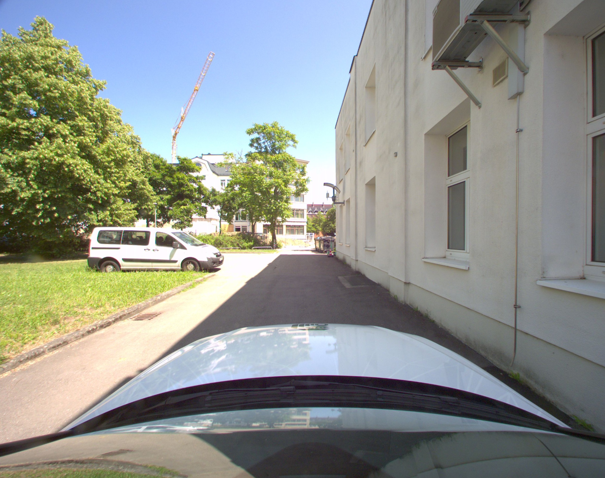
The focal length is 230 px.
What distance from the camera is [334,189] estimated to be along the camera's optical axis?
12.0 meters

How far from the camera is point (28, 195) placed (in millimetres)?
11318

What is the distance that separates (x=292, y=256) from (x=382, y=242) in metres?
10.3

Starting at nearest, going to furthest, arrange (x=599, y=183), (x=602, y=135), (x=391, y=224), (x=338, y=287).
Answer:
(x=602, y=135) → (x=599, y=183) → (x=391, y=224) → (x=338, y=287)

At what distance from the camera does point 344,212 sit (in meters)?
12.1

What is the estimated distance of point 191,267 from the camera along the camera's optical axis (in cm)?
905

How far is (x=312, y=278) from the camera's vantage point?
788 cm

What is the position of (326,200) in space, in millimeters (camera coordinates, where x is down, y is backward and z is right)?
(-2368, -14573, 1287)

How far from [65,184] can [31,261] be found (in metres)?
4.94

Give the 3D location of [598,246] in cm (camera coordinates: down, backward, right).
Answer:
(9, -227, 292)

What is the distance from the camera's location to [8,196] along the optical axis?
11598 millimetres

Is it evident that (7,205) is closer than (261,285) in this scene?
No

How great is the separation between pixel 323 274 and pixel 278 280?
1.83m

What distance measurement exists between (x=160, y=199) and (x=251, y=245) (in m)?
10.9

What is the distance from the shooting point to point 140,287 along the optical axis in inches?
238

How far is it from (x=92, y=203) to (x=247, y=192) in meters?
13.0

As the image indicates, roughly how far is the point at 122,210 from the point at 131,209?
105 inches

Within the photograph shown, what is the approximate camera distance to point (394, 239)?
17.3 ft

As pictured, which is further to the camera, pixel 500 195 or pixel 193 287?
pixel 193 287

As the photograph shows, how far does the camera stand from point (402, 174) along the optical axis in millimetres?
4807

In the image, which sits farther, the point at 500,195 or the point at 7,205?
the point at 7,205

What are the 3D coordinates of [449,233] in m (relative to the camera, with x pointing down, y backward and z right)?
(-0.08, -4.15, 2.62)

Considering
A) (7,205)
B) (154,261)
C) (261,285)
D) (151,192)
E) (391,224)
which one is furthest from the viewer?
(151,192)
